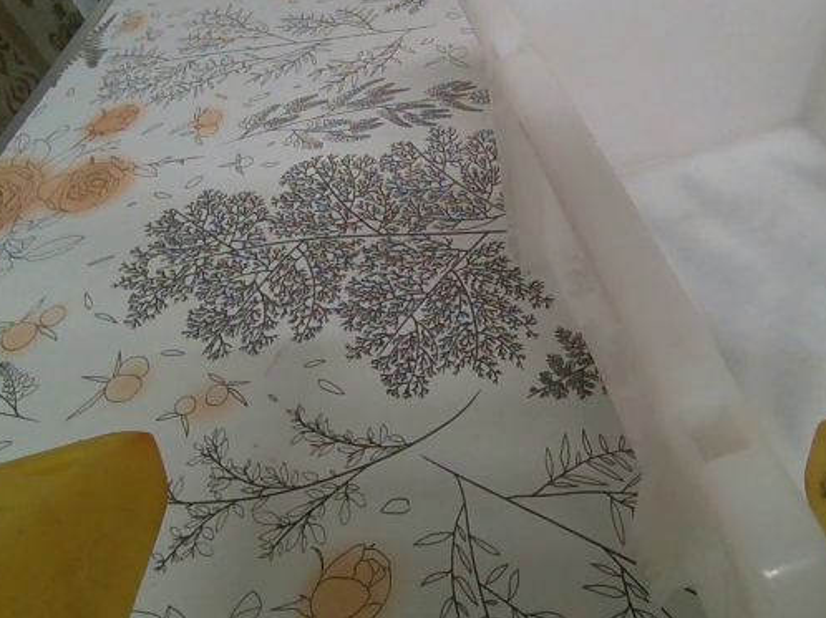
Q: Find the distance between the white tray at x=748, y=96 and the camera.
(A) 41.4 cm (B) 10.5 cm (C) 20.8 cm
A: C
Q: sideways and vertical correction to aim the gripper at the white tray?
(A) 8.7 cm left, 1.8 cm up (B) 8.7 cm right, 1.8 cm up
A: B
